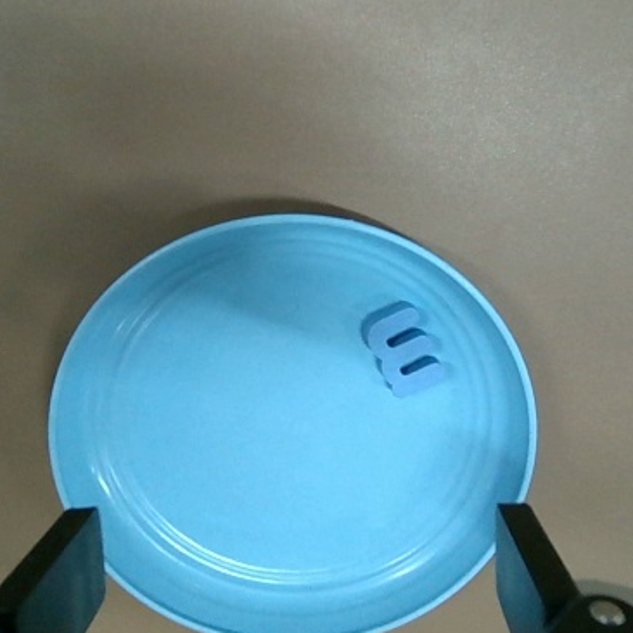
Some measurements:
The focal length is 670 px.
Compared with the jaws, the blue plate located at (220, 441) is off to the left.
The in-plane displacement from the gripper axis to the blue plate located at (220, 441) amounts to 42 mm left and 29 mm down.
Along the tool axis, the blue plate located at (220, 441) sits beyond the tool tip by 124 mm.
